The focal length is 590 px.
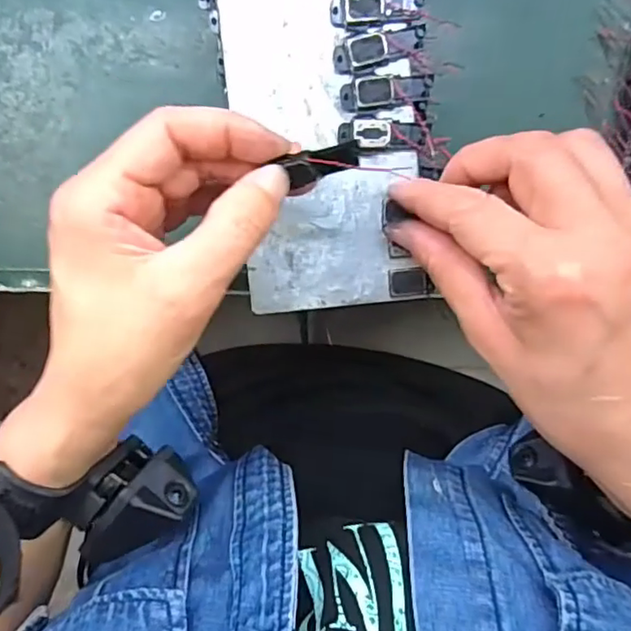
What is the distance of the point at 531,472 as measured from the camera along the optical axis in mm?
286

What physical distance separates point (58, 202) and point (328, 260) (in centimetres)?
12.1

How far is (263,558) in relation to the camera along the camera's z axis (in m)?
0.238

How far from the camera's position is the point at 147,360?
20.4cm

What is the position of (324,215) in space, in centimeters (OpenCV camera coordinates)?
(0.3, -4.6, 26.7)

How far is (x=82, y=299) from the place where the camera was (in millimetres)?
201

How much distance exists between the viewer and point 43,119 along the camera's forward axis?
0.308 meters

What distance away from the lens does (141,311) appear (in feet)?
0.654

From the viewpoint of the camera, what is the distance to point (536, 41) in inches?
12.57

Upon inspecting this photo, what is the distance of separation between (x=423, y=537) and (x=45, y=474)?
15.4 centimetres

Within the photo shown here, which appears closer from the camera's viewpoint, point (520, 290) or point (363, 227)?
point (520, 290)

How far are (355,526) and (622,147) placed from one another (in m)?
0.237

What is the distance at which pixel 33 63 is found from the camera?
0.993 feet

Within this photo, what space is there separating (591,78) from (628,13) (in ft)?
0.116

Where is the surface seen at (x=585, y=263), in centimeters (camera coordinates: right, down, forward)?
(8.8, -1.7, 20.2)

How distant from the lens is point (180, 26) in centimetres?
30.4

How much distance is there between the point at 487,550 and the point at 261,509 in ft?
0.316

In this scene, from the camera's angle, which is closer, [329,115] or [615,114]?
[329,115]

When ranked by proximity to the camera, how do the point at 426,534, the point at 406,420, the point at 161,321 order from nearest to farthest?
the point at 161,321 → the point at 426,534 → the point at 406,420

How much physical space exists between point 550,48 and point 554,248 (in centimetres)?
17.2

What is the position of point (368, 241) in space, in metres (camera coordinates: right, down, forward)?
(0.023, -0.034, 0.270)

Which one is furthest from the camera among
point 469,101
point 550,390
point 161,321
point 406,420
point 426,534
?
point 406,420
